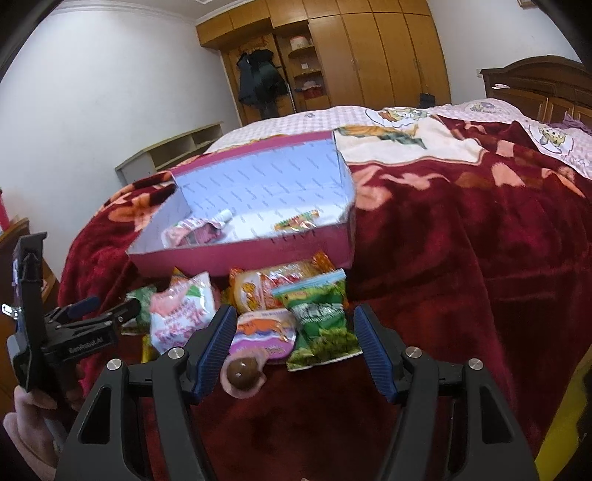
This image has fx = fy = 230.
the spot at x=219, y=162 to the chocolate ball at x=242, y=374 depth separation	6.8 inches.
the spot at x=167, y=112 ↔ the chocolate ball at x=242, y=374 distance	94.0 inches.
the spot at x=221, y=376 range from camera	6.0 inches.
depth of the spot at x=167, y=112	64.8 inches.
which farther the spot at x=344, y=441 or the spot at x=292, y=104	The spot at x=292, y=104.
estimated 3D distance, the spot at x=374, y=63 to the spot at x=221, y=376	119.4 inches.
